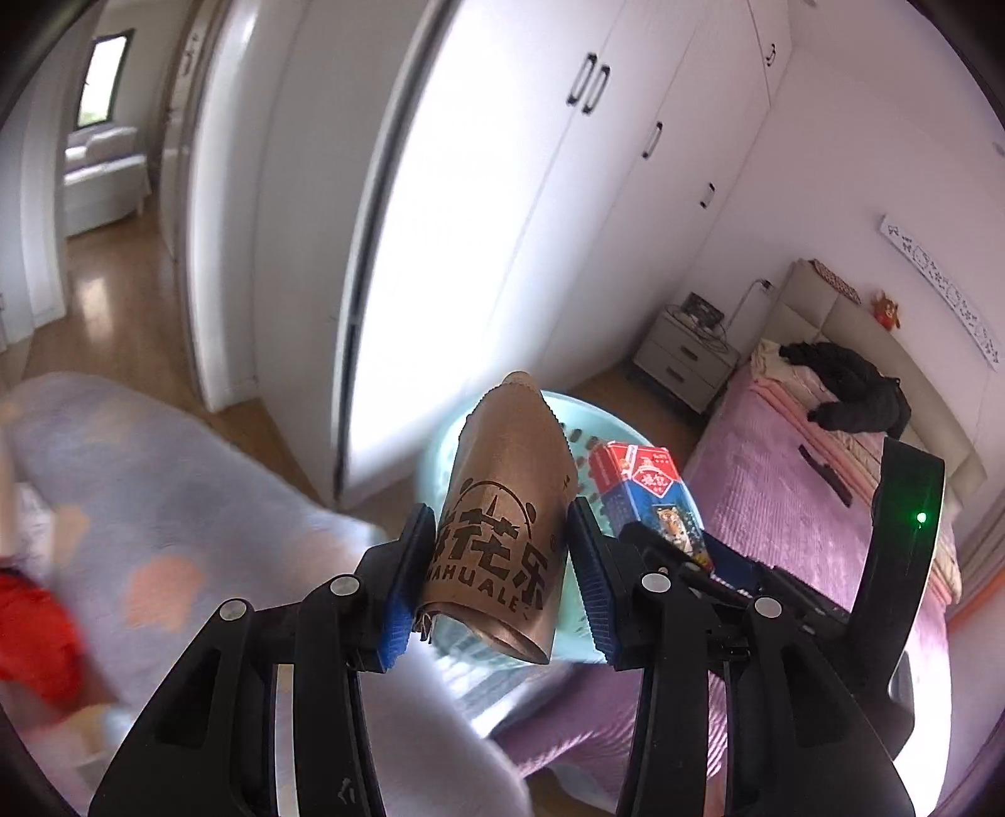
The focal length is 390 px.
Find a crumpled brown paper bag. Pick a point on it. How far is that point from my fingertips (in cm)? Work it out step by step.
Where the fingertips would meet: pixel (500, 516), depth ≈ 13.1 cm
Crumpled brown paper bag: pixel (503, 516), depth ≈ 9.9 cm
Ahead = object depth - fingertip depth = 9.9 - 13.1 = -3.2 cm
Right of the fingertips ≈ 0.1 cm
Down from the fingertips ≈ -0.8 cm
Straight-line distance = √(ahead² + right² + down²) = √((-3.2)² + 0.1² + (-0.8)²) = 3.3 cm
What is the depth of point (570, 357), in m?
1.460
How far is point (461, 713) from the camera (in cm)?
15.2
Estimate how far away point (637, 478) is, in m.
0.201
